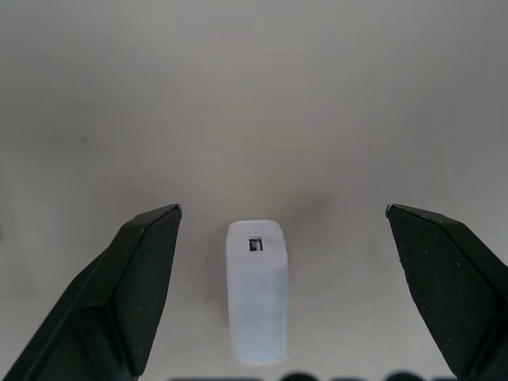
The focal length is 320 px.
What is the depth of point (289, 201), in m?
0.125
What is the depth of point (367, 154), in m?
0.119
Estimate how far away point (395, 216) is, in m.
0.099
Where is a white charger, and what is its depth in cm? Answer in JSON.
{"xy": [255, 289], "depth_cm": 10.7}
